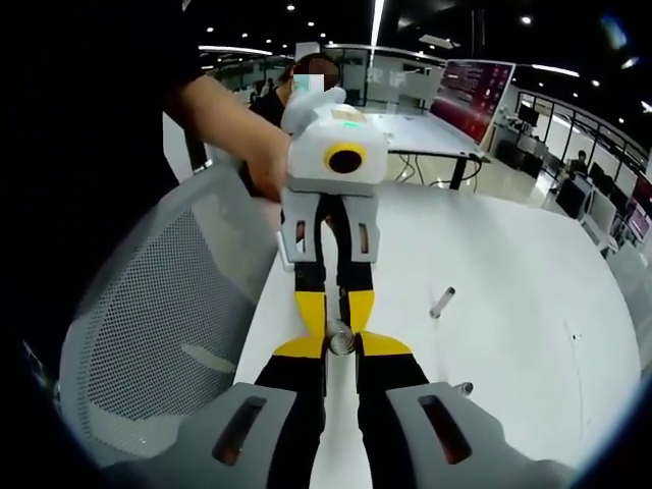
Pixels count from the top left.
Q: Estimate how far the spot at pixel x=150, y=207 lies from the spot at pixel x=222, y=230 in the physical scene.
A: 0.109 metres.
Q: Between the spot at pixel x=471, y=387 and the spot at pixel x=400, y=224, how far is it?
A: 0.331 metres.
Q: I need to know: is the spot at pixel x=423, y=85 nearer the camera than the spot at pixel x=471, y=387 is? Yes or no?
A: No.
